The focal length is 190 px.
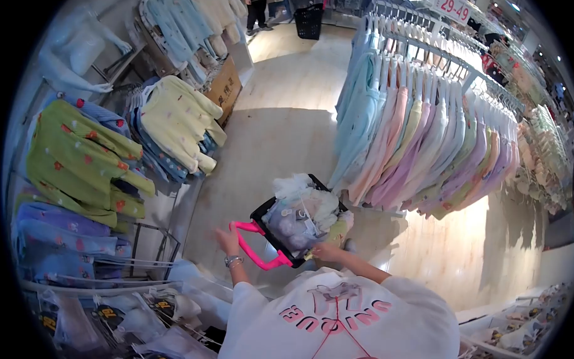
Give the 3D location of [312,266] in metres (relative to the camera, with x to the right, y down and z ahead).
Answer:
(0.203, 0.699, 1.414)

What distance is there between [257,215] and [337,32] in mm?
2831

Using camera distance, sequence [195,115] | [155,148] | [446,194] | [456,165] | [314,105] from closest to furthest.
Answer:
[456,165] < [446,194] < [155,148] < [195,115] < [314,105]

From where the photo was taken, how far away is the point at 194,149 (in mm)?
1352

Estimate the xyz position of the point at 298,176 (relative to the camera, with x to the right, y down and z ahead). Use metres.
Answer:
(0.069, -0.016, 1.126)

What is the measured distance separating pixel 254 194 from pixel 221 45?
1.413 metres

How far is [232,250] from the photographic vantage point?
22.92 inches

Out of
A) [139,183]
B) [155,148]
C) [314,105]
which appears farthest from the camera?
[314,105]

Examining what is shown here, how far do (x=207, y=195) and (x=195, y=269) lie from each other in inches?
26.73

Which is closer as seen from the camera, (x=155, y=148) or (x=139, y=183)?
(x=139, y=183)

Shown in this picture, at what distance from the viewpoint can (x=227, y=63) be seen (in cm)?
152.5

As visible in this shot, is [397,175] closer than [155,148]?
Yes

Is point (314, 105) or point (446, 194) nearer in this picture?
point (446, 194)

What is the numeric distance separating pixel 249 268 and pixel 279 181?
814 mm

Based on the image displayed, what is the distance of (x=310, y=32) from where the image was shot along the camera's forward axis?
2.143m

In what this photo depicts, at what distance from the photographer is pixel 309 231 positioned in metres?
0.980

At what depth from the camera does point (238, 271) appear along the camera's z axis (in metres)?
0.533

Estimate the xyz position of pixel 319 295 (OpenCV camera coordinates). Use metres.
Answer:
(0.067, 0.246, 0.351)

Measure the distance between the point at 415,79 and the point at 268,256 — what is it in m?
1.668

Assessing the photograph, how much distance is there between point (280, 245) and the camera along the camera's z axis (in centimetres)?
102.7

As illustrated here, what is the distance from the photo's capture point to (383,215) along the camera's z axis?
55.03 inches

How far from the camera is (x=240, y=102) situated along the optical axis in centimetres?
194.0

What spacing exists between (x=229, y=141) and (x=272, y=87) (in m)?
0.838
